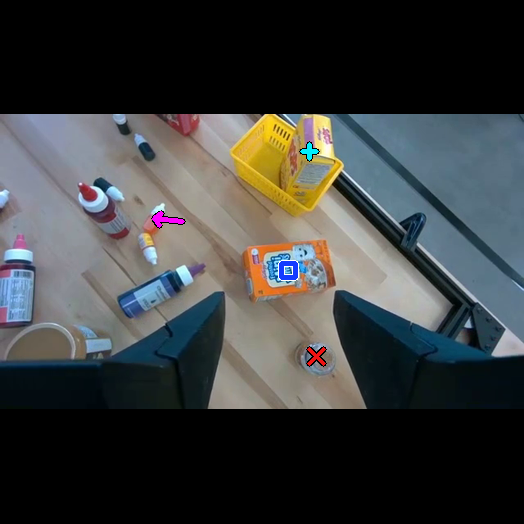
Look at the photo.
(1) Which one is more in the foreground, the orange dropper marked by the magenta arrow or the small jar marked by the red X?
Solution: small jar
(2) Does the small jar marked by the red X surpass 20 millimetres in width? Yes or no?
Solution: Yes
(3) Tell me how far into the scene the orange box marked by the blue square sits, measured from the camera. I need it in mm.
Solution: 376
